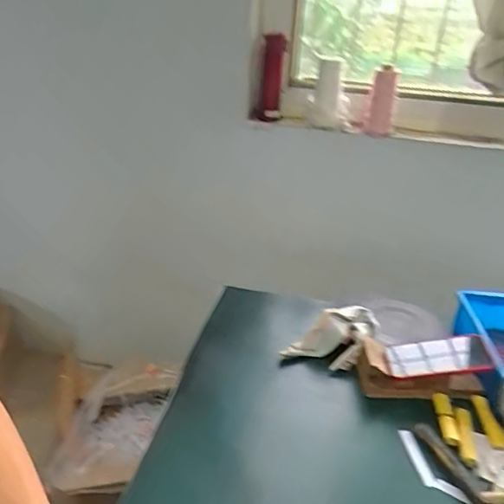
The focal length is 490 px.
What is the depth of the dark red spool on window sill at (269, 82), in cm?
124.7
